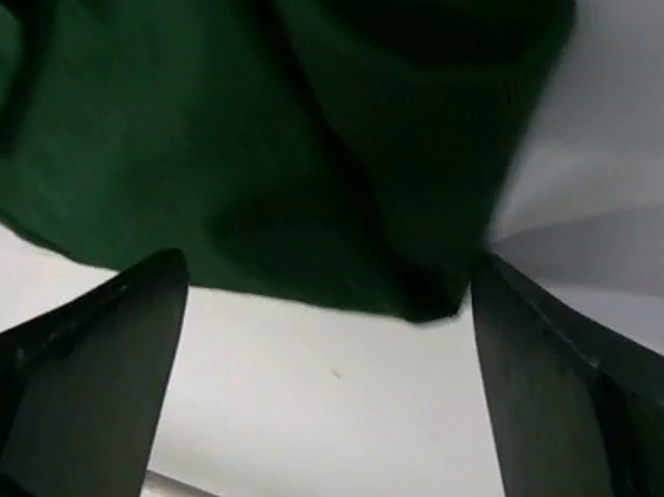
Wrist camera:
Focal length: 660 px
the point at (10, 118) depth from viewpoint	168 millimetres
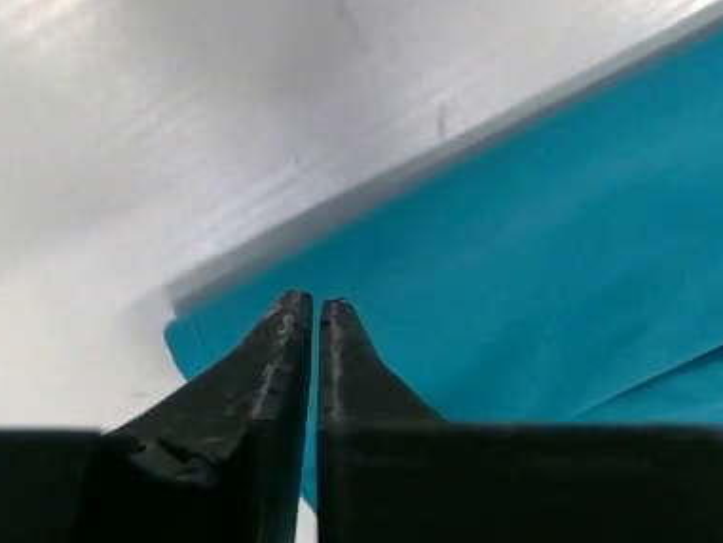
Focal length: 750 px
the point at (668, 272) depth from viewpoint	220 millimetres
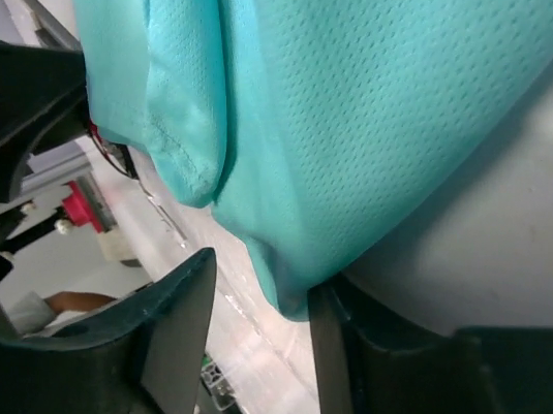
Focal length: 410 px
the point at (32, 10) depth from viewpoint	396 millimetres
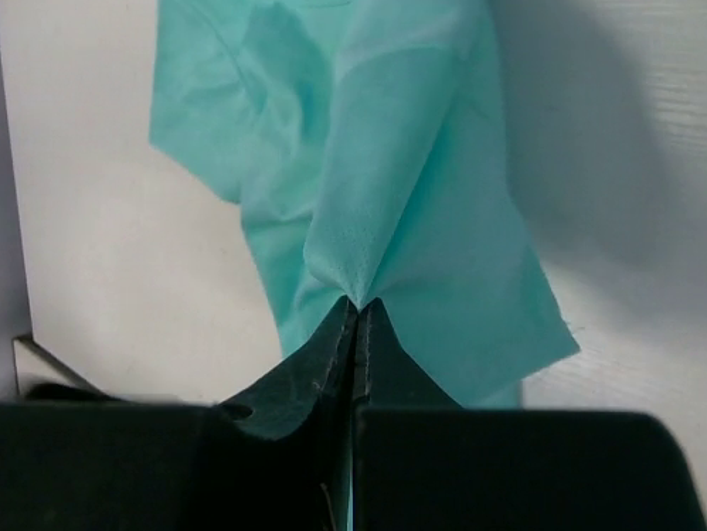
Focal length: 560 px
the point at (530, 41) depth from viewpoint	269 millimetres
